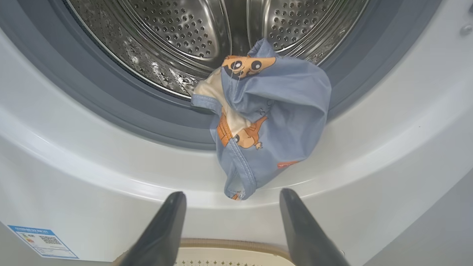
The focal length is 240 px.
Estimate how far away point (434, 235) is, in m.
0.53
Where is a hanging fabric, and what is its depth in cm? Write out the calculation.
Pixel: (269, 115)
Edges: (214, 143), (322, 69)
Span in the image = √((322 − 214)² + (143 − 69)²) = 131 px
Real span ≈ 11.3 cm
Depth = focal length × real span / span in the image = 240 × 11.3 / 131 = 20.7 cm
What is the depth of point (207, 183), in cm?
29.1
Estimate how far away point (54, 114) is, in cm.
22.2
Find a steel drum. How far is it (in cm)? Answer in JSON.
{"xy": [180, 26], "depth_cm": 49.6}
